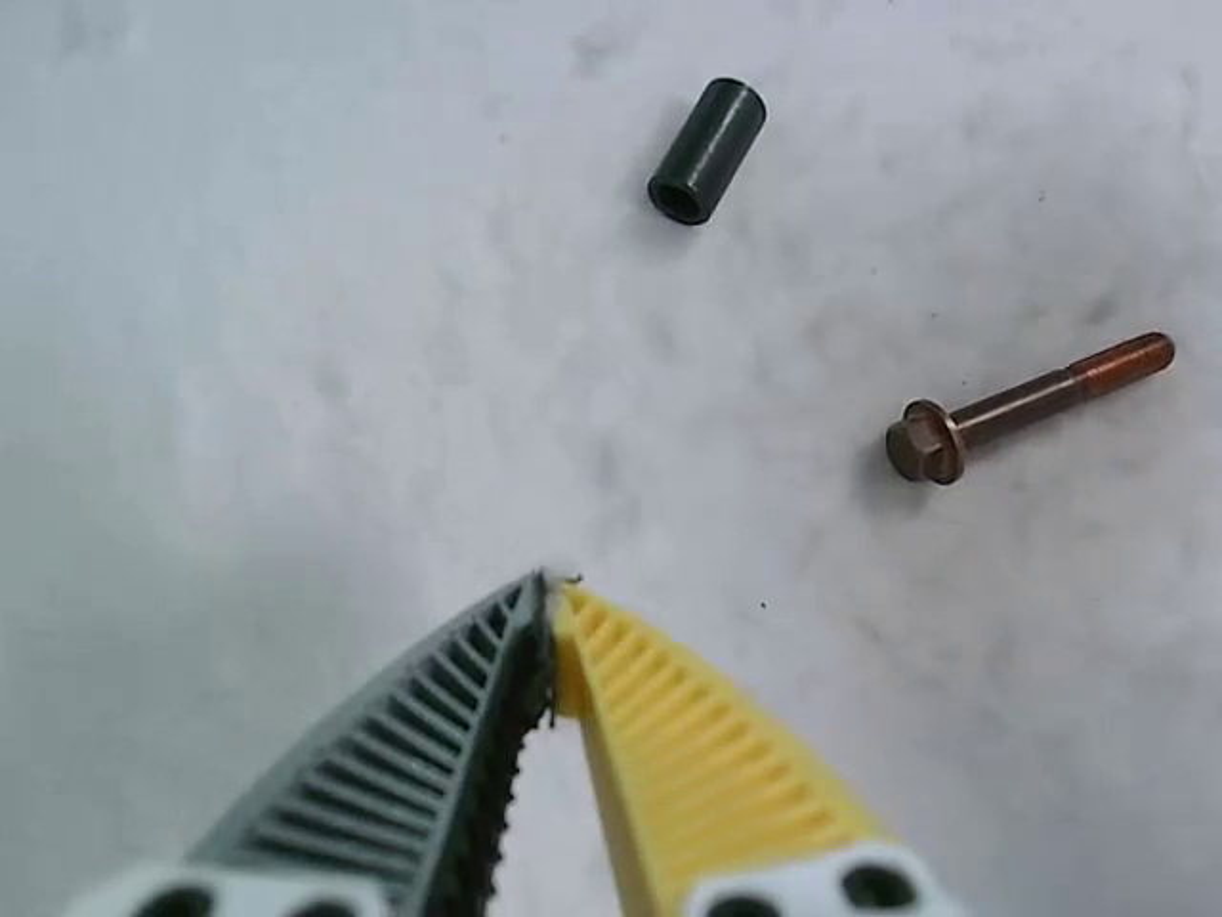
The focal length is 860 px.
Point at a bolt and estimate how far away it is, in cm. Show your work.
Position in the image: (1022, 405)
Edges: (889, 455), (1129, 385)
Size in the image = √((1129 − 889)² + (455 − 385)²) = 250 px
Physical size ≈ 5.6 cm
Distance = focal length × physical size ÷ size in the image = 860 × 5.6 ÷ 250 = 19.3 cm
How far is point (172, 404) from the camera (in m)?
0.196
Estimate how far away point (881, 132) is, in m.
0.213
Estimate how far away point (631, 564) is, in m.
0.189
